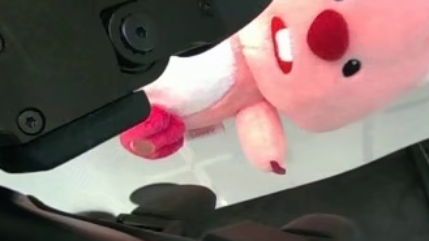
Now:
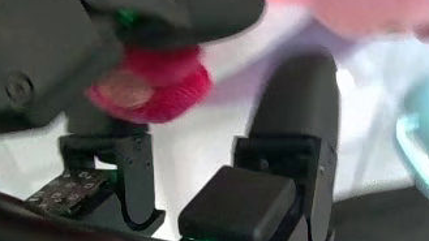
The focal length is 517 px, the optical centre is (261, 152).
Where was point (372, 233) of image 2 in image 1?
out of view
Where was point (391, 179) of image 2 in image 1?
out of view
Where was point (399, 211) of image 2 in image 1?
out of view
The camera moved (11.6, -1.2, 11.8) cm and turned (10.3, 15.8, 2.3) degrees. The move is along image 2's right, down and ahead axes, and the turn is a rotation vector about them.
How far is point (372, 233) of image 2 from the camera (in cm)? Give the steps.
Same point in image 1: out of view, so can't triangulate
Estimated depth ~ 85.3 cm
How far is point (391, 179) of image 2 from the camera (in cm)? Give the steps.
Same point in image 1: out of view, so can't triangulate
Estimated depth ~ 53.1 cm
